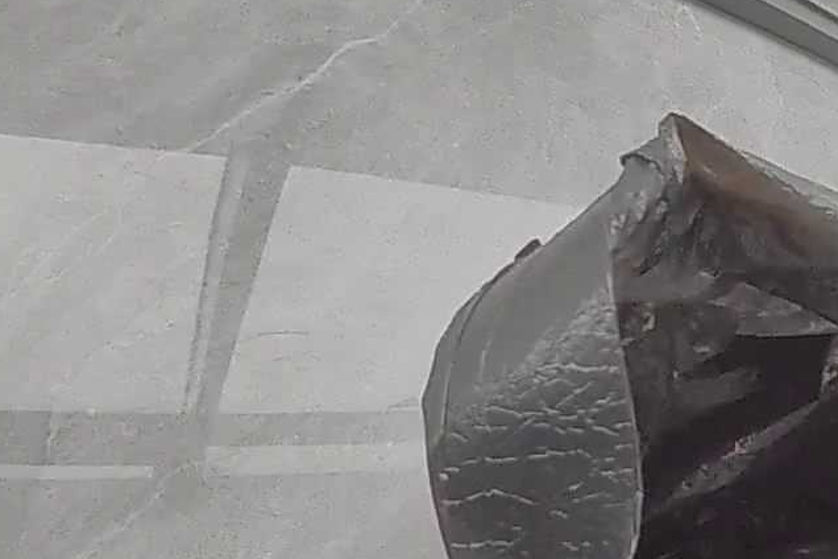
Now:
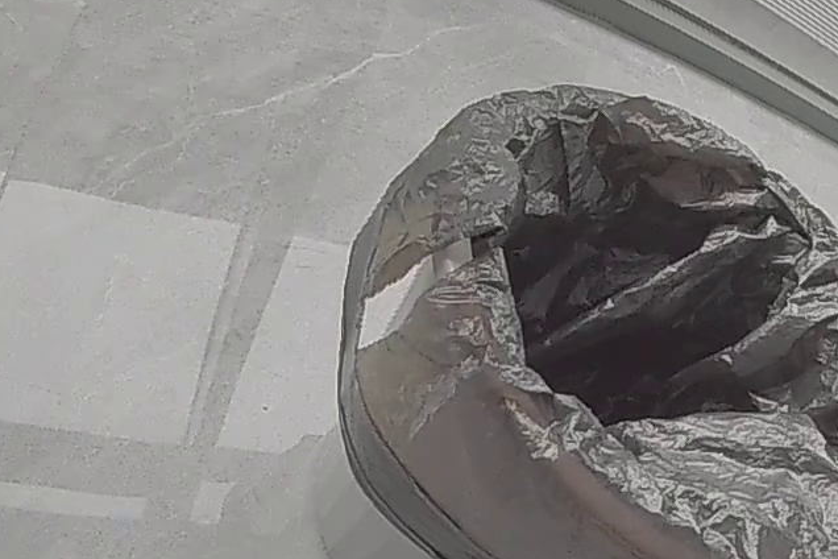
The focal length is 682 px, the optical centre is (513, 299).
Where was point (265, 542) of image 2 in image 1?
out of view
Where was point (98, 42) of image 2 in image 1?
[2, 83]
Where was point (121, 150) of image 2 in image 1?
[44, 233]
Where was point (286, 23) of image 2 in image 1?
[235, 16]
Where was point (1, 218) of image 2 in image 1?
out of view
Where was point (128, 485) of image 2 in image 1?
out of view
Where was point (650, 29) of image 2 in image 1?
out of view
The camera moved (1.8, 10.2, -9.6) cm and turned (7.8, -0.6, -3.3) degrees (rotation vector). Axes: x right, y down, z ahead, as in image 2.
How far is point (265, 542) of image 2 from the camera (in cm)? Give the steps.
Same point in image 1: out of view, so can't triangulate
Depth by eye: about 36.9 cm
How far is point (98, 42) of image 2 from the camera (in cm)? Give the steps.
Same point in image 1: (2, 83)
Lens distortion: too large to triangulate
Depth by eye: about 48.8 cm
